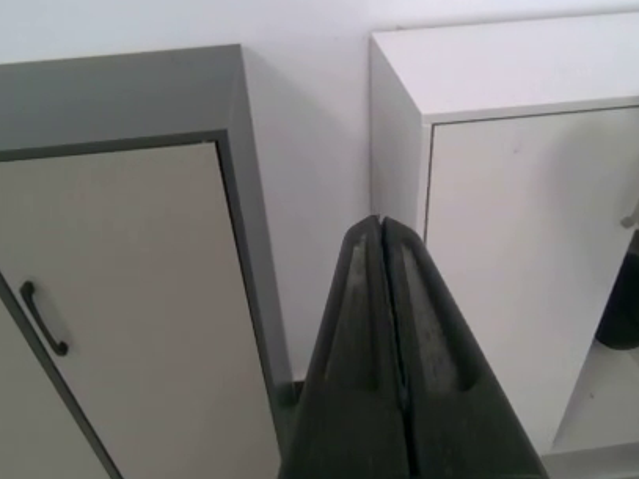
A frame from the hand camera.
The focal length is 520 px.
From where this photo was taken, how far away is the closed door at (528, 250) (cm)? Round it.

61

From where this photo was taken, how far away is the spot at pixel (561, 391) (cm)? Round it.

79

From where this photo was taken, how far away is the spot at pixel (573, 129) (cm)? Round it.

52

